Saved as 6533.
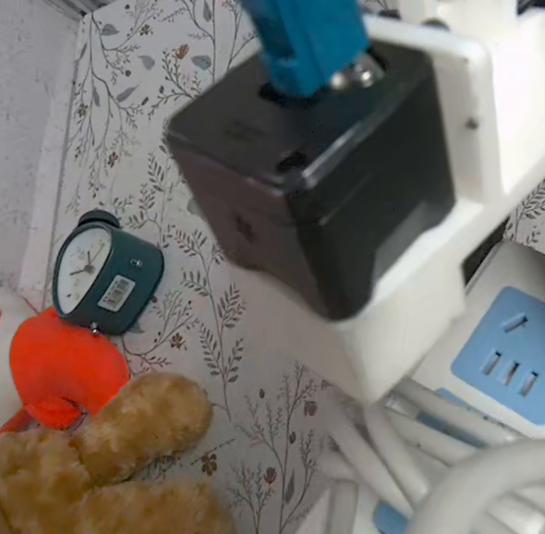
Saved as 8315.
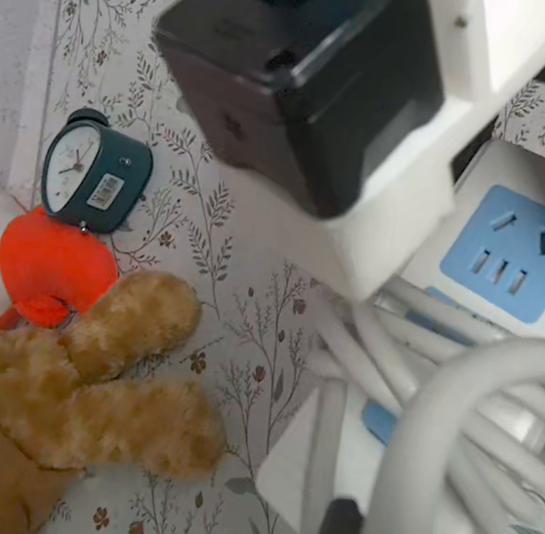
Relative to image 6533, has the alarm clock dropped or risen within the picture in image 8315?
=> risen
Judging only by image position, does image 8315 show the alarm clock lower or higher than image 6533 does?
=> higher
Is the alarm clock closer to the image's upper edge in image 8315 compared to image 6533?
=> yes
